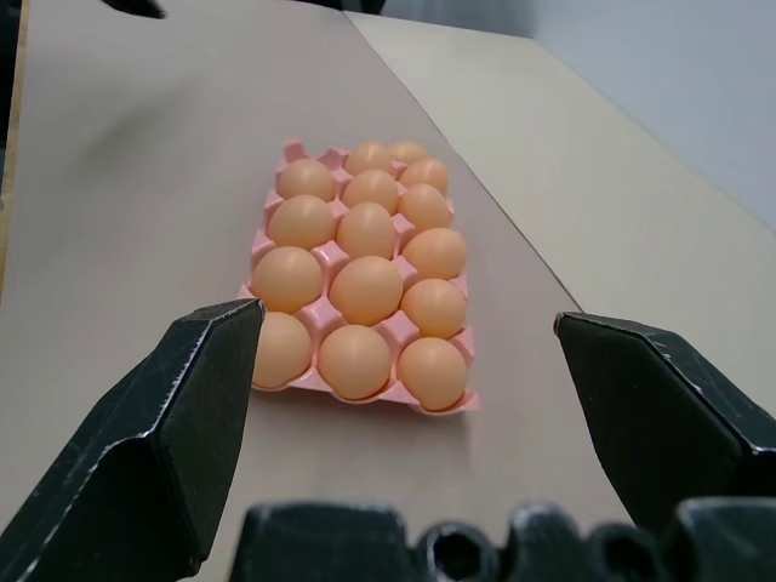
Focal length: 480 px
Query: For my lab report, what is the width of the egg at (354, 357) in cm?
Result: 3.6 centimetres
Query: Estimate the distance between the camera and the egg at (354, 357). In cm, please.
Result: 24.1 centimetres
